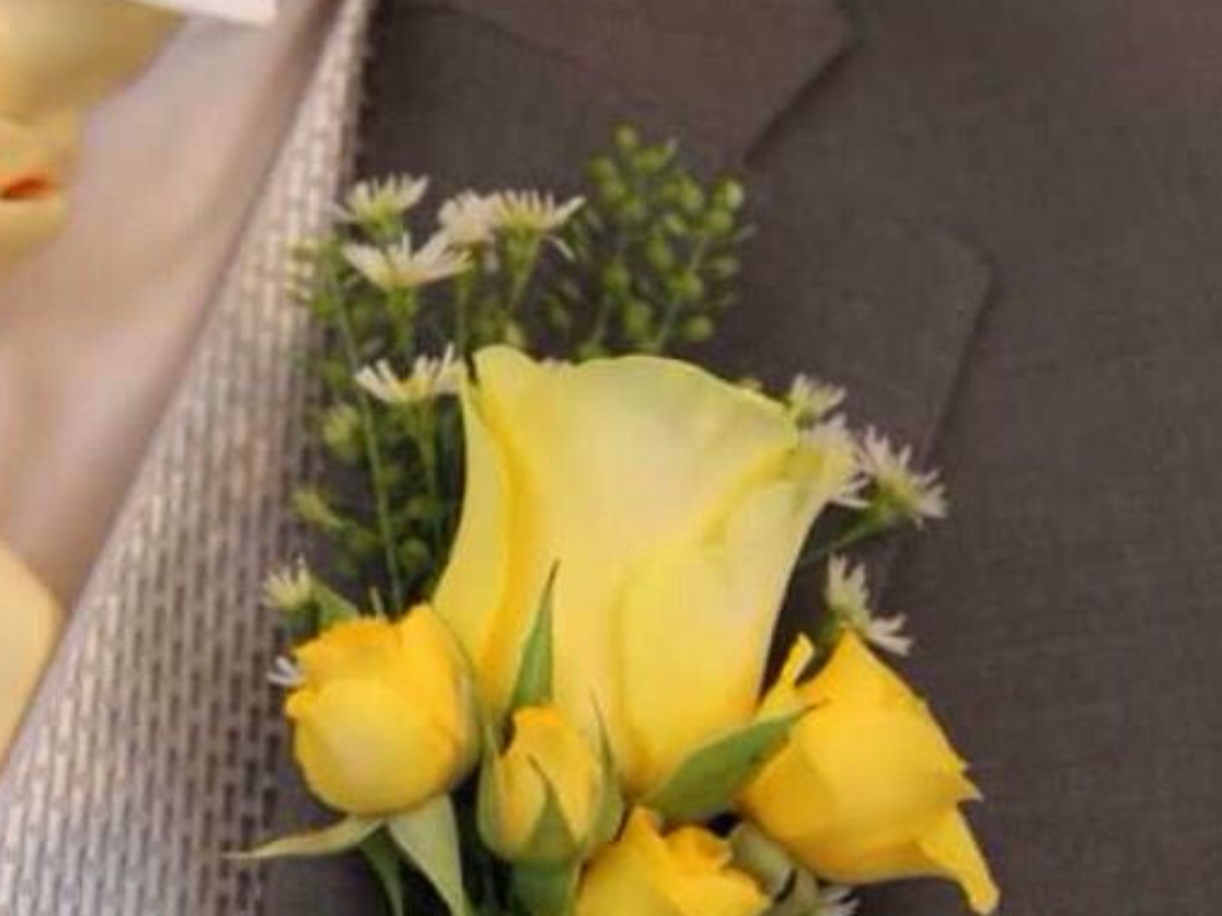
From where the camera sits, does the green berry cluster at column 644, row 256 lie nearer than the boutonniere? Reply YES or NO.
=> NO
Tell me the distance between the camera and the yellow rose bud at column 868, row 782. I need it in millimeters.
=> That's 416 millimeters.
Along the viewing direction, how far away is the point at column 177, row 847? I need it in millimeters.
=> Close to 464 millimeters.
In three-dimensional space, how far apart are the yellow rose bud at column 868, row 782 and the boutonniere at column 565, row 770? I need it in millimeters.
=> Around 26 millimeters.
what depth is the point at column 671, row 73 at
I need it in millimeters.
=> Around 503 millimeters.
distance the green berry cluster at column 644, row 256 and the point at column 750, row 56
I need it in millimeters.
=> roughly 37 millimeters
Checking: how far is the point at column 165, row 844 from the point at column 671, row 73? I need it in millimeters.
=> About 98 millimeters, straight-line.
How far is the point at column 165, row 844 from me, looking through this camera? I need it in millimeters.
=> 464 millimeters or so.
